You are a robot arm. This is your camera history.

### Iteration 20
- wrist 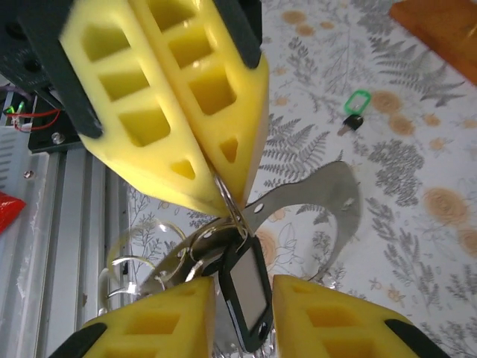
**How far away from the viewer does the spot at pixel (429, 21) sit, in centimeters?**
About 42.6 cm.


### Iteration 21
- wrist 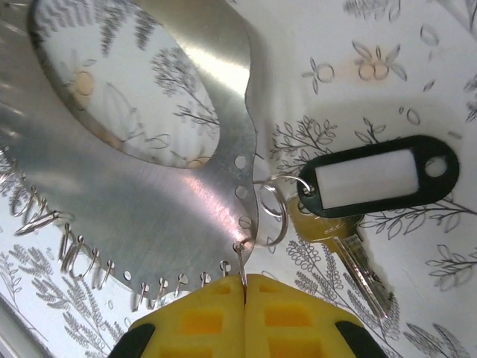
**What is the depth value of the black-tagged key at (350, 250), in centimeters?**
About 10.1 cm.

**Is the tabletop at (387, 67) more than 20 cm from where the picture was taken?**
No.

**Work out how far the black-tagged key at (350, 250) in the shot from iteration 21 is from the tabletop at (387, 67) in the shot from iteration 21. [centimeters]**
About 6.1 cm.

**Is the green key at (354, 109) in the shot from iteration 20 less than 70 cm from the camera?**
Yes.


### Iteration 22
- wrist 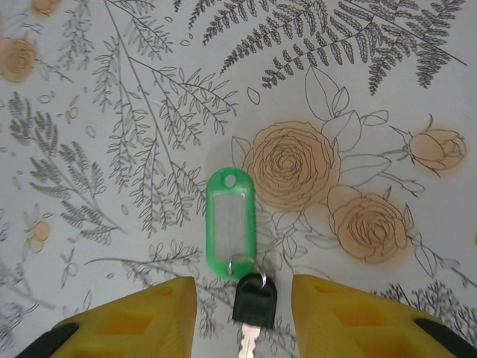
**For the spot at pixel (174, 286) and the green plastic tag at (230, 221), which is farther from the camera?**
The green plastic tag at (230, 221).

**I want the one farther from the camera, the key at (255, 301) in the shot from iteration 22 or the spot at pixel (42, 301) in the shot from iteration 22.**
The spot at pixel (42, 301) in the shot from iteration 22.


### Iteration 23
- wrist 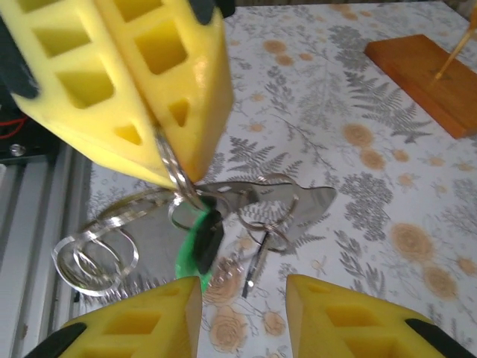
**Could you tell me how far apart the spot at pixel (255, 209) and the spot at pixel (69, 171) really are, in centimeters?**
About 20.7 cm.

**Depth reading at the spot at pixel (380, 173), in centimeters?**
About 33.8 cm.

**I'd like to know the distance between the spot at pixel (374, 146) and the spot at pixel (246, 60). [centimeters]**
About 23.1 cm.

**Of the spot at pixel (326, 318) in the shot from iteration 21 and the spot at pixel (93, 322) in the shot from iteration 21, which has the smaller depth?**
The spot at pixel (326, 318) in the shot from iteration 21.

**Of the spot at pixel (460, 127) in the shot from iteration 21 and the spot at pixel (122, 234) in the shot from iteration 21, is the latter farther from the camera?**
Yes.


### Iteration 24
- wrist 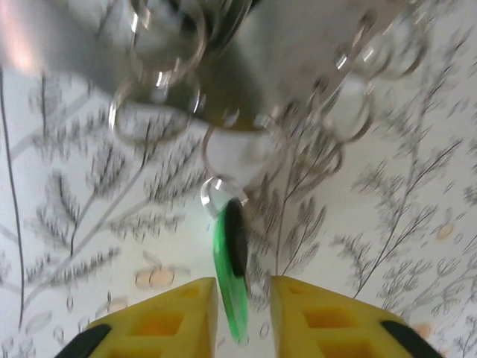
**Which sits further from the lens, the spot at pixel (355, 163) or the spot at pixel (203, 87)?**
The spot at pixel (355, 163).

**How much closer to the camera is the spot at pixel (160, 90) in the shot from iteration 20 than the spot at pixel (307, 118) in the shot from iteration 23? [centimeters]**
31.2 cm.

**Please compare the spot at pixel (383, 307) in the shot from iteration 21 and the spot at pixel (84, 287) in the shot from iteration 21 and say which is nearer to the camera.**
The spot at pixel (383, 307) in the shot from iteration 21.

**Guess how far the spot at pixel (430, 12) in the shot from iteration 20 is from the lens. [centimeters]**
About 43.7 cm.

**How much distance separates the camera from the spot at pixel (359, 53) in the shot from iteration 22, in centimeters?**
About 12.2 cm.

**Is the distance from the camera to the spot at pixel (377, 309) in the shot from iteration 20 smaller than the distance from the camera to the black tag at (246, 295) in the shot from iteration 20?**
Yes.

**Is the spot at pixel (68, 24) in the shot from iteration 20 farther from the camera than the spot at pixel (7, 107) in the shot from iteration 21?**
No.

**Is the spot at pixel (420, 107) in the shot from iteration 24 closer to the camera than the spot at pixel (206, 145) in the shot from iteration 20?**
No.

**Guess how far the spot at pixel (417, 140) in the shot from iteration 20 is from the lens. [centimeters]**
About 33.0 cm.

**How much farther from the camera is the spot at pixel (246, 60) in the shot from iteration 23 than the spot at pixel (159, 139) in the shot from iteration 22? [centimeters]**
30.8 cm.

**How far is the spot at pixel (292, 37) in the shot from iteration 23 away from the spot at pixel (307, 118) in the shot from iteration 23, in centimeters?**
About 20.4 cm.

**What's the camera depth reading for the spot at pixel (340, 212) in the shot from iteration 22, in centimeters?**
About 11.9 cm.

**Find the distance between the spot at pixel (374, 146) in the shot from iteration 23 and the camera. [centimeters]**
About 36.2 cm.

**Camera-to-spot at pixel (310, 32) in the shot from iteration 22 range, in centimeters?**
About 12.8 cm.

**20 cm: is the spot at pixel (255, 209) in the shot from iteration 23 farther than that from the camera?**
Yes.

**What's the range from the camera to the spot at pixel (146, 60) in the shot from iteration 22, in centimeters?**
About 15.0 cm.

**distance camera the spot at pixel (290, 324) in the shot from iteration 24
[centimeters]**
About 6.2 cm.

